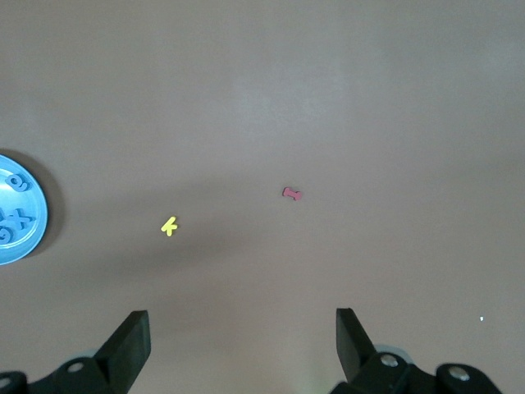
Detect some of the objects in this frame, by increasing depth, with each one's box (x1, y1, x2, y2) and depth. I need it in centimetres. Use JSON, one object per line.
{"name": "blue letter", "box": [6, 174, 30, 192], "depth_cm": 54.1}
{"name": "blue plate", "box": [0, 155, 48, 265], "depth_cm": 55.0}
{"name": "blue letter", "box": [8, 208, 31, 230], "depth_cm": 55.0}
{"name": "blue letter", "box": [0, 227, 12, 245], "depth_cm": 55.4}
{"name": "pink plastic piece", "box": [282, 187, 302, 201], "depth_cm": 59.0}

